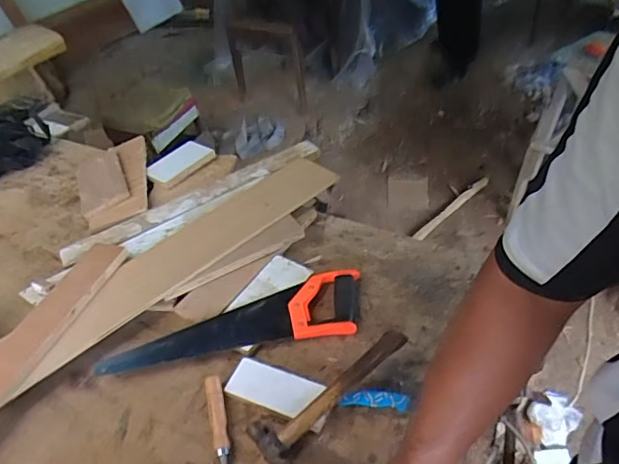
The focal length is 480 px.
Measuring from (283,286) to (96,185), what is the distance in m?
0.544

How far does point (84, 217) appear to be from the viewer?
42.01 inches

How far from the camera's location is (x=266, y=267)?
0.884 m

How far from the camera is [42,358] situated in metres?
0.767

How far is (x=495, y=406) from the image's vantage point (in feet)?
1.525

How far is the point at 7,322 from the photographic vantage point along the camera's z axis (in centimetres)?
85.4

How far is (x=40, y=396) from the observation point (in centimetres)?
74.5

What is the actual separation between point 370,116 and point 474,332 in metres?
2.416

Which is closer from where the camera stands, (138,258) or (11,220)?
(138,258)

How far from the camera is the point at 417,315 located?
2.608ft

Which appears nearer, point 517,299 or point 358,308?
point 517,299

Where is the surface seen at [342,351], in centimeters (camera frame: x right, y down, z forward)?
(5.2, 18.7, 75.8)

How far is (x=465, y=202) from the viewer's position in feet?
6.873

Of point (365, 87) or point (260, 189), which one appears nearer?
point (260, 189)

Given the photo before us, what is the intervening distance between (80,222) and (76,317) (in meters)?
0.330

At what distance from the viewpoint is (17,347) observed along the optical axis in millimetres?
779

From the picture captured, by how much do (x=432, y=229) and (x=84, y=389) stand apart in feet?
5.045

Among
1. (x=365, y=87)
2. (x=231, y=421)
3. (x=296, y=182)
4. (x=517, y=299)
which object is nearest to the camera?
(x=517, y=299)

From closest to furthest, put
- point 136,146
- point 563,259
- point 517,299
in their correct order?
point 563,259, point 517,299, point 136,146

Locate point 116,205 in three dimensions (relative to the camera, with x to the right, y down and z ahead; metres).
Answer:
(-0.416, -0.056, 1.040)

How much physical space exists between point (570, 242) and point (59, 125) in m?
1.426

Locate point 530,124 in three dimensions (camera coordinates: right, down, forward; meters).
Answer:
(1.122, -0.544, 2.453)

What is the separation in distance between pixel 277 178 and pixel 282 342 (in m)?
0.408
